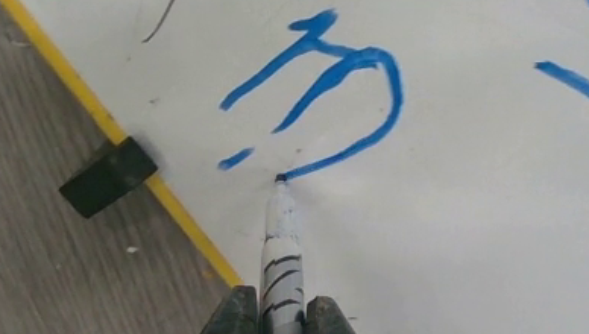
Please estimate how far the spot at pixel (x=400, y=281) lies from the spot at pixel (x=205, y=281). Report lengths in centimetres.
7.9 centimetres
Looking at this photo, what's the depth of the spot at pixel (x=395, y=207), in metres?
0.189 metres
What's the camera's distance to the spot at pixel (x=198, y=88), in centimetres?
19.3 centimetres
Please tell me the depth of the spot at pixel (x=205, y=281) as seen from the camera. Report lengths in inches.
9.6 inches
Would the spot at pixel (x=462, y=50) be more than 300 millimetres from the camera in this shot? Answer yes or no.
no
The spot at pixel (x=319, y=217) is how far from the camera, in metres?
0.201 metres
